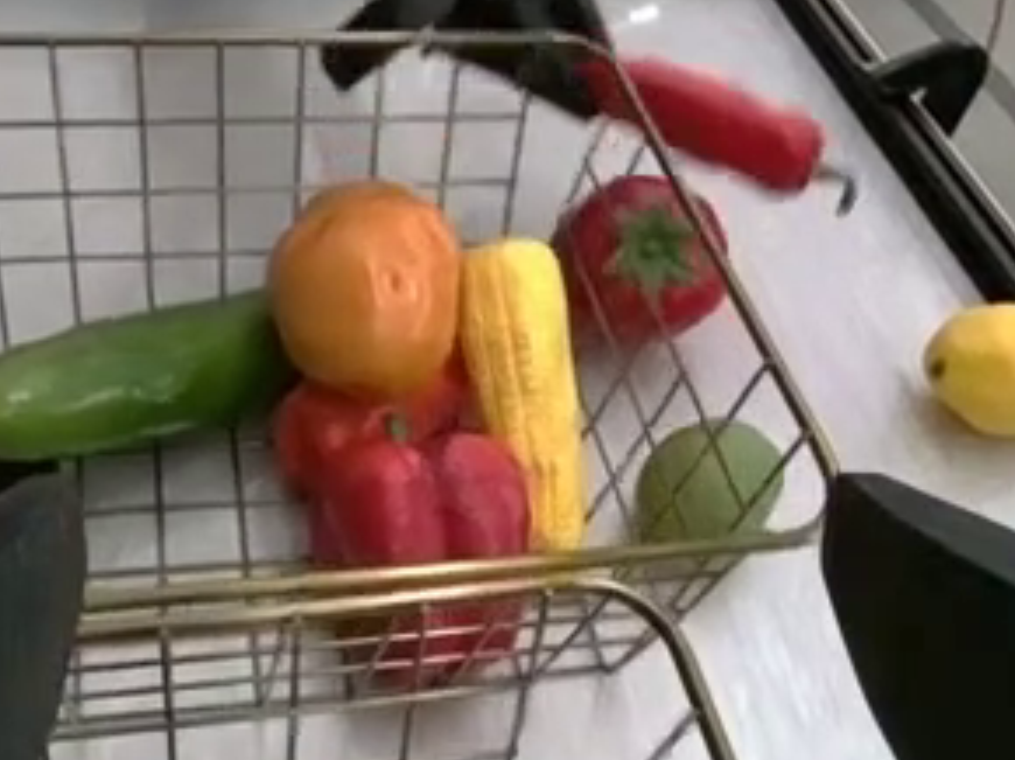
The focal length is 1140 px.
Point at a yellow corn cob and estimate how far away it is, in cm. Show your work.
Pixel: (512, 271)
Endpoints: (476, 402), (576, 389)
Size in pixels = sqrt((576 - 476)^2 + (402 - 389)^2) = 101 px
Actual size ≈ 3.5 cm
Distance from the camera = focal length * actual size / size in pixels = 1140 * 3.5 / 101 = 39.5 cm
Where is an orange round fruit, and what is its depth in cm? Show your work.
Pixel: (362, 278)
Endpoints: (364, 183), (364, 394)
Size in pixels = 394 - 183 = 211 px
Actual size ≈ 7.2 cm
Distance from the camera = focal length * actual size / size in pixels = 1140 * 7.2 / 211 = 38.9 cm
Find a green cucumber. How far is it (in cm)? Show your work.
Pixel: (138, 380)
Endpoints: (103, 324), (129, 447)
Size in pixels = sqrt((129 - 103)^2 + (447 - 324)^2) = 126 px
Actual size ≈ 4.4 cm
Distance from the camera = focal length * actual size / size in pixels = 1140 * 4.4 / 126 = 39.8 cm
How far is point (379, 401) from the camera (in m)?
0.370
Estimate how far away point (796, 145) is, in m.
0.463
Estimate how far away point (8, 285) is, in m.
0.470
